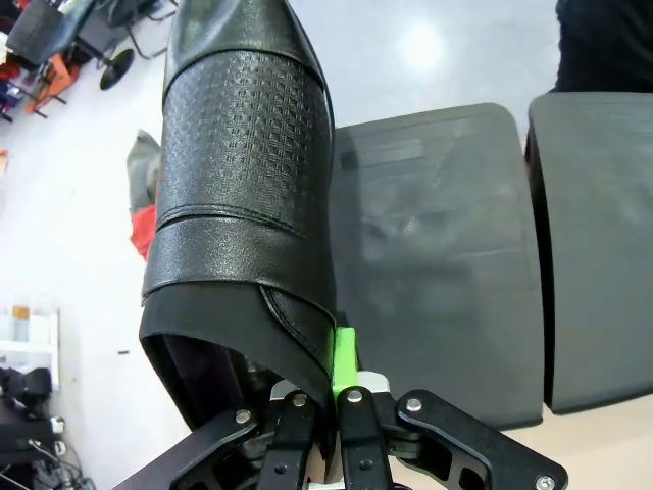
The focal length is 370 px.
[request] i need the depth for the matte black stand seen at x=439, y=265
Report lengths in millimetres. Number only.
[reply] 262
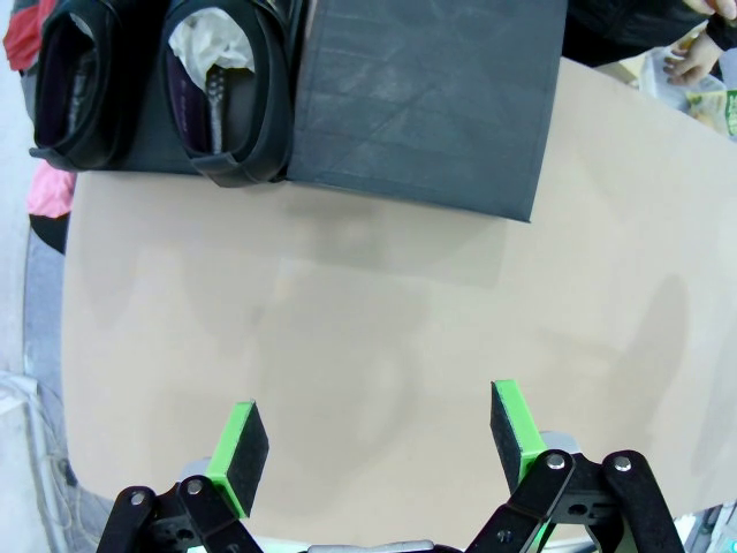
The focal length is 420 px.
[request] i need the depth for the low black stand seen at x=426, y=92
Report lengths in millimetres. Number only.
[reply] 313
